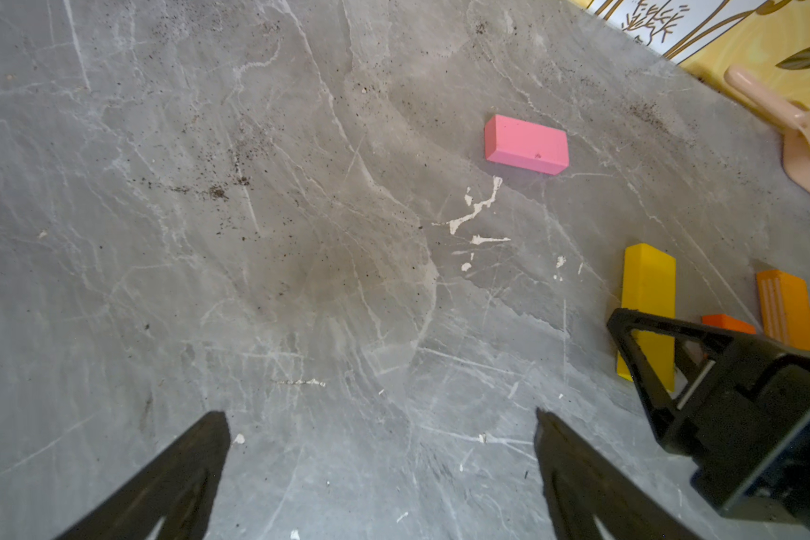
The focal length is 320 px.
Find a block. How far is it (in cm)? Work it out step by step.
Position in the image: (521, 144)
Edge pixels: (485, 135), (568, 154)
Apparent size = sqrt((568 - 485)^2 + (154 - 135)^2) = 85 px
Real size: about 6.4 cm
Distance from the camera = focal length * real size / apparent size = 320 * 6.4 / 85 = 24.1 cm
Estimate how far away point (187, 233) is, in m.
0.175
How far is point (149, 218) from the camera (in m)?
0.173
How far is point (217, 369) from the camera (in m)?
0.162
